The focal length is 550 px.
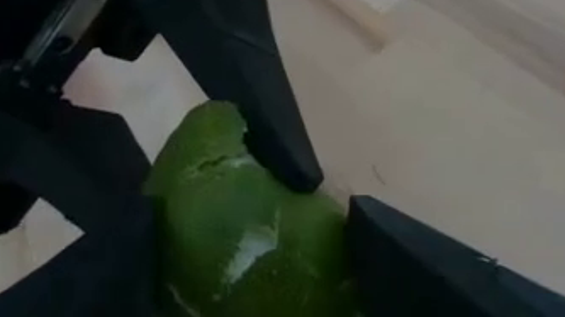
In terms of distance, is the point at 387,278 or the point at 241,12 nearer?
the point at 387,278

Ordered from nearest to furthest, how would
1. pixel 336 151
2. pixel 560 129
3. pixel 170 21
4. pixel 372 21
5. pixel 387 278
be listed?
pixel 387 278, pixel 170 21, pixel 560 129, pixel 336 151, pixel 372 21

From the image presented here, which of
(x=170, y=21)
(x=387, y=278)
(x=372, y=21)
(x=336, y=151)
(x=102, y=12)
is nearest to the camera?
(x=387, y=278)

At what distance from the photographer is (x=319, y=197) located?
0.11 metres

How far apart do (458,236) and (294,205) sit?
0.17 meters

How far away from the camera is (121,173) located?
14.2 centimetres

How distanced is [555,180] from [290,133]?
0.18 metres

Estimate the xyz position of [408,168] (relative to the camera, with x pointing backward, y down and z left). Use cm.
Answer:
(-28.1, 0.4, -6.0)

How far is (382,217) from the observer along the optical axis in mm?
98

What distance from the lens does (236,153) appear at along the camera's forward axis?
0.334 ft

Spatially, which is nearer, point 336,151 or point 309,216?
point 309,216

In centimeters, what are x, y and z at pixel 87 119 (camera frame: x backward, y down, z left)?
(-15.4, -1.1, 5.7)

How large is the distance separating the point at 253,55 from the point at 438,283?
59 mm

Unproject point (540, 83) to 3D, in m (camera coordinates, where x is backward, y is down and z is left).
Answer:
(-0.282, -0.037, -0.123)

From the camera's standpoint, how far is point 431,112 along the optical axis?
0.969 ft

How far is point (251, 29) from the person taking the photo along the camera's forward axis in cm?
11.8

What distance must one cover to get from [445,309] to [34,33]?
12.5 cm

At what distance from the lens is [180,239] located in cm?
9.7

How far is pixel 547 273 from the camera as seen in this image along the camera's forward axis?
231 mm

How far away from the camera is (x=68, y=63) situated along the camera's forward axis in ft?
0.51

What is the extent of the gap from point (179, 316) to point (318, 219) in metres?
0.03

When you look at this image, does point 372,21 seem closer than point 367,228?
No
